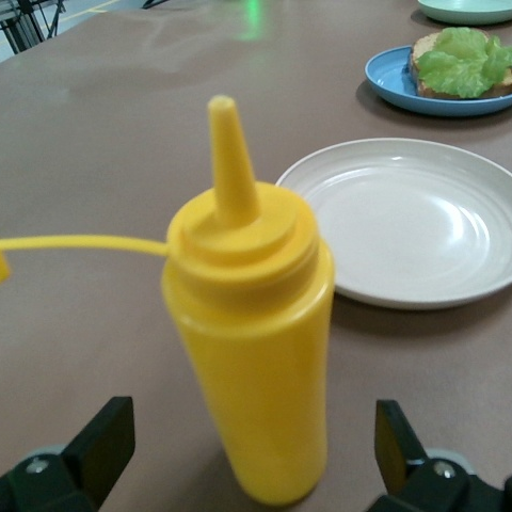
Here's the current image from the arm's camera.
Which way to the cream-white plate at (430, 228) from the tool tip, left or right?
Right
How far forward is the cream-white plate at (430, 228), measured from the fingertips along where the gripper points?
Approx. 16.3 centimeters
Is the cream-white plate at (430, 228) higher or lower than the gripper's aim point in the wrist camera, and by what distance?
Up 6.4 centimeters
Where does the yellow squeeze bottle at (248, 276) lie vertically with respect to the gripper's line of approach, according to the wrist camera?
Up 6.3 centimeters
